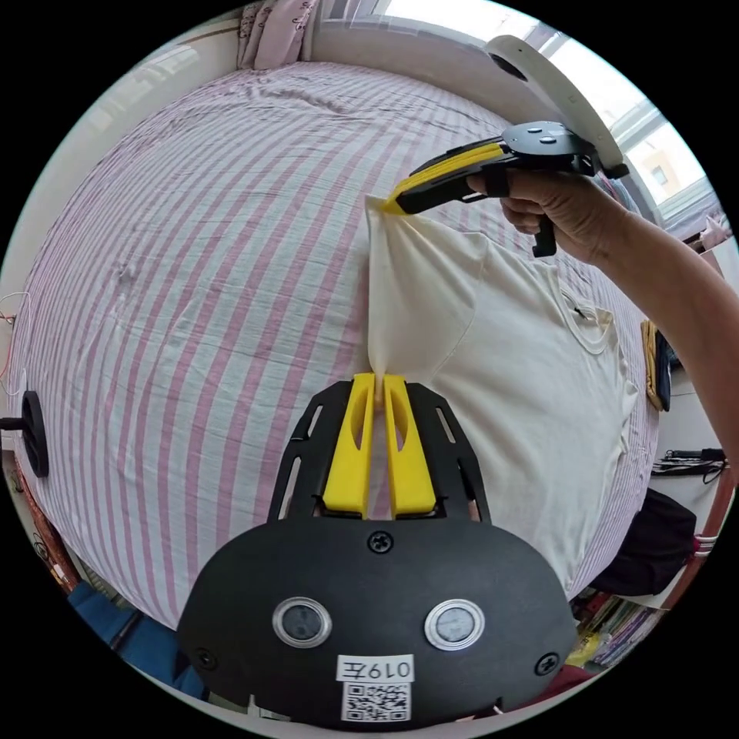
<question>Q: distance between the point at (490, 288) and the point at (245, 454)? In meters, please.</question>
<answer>0.349 m</answer>
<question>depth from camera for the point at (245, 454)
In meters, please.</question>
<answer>0.176 m</answer>
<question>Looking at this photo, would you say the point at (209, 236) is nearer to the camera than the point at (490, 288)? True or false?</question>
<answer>true</answer>
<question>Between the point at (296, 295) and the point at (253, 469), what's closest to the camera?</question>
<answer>the point at (253, 469)</answer>
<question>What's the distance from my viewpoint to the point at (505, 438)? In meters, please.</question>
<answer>0.236 m</answer>
